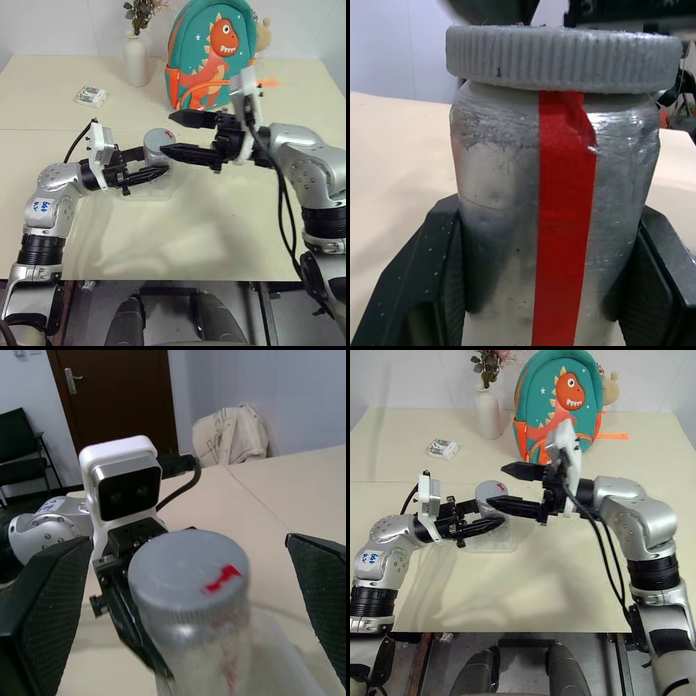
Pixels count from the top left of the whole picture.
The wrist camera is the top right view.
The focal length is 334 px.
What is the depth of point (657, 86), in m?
0.061
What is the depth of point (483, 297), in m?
0.075
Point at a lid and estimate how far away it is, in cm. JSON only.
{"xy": [561, 57], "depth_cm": 5.7}
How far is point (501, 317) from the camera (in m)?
0.073
